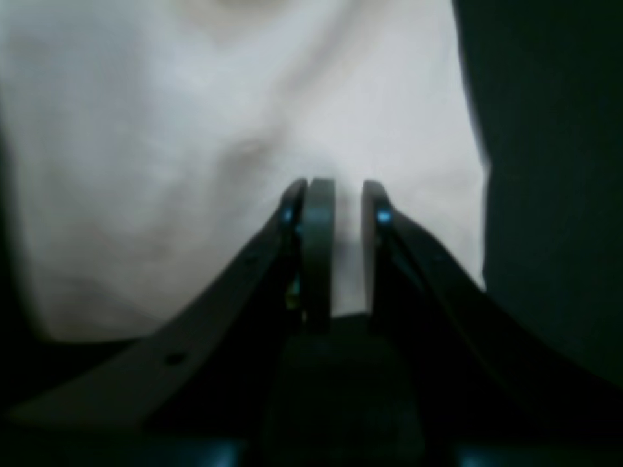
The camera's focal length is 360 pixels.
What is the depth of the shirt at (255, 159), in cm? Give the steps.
Real size ≈ 23.0 cm
Endpoints: (2, 172), (481, 149)
Size in pixels = √((481 - 2)² + (172 - 149)²) = 480 px
Depth = focal length × real size / size in pixels = 360 × 23.0 / 480 = 17.2 cm
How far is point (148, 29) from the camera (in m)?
0.158
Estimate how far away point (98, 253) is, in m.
0.173
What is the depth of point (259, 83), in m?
0.159
